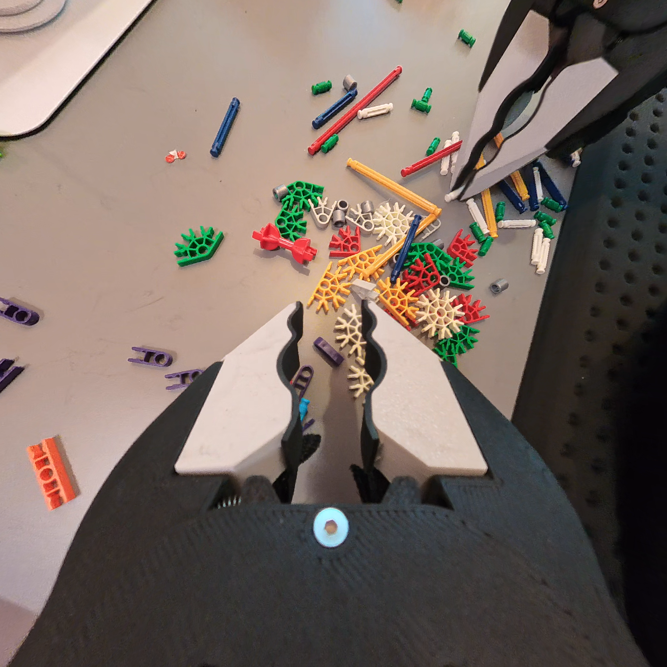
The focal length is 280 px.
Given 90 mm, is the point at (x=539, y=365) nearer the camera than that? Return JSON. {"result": false}
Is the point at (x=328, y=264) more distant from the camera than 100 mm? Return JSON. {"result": true}
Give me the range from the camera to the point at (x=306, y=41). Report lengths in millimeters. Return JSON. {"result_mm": 255}
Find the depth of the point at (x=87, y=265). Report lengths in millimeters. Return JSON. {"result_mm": 187}
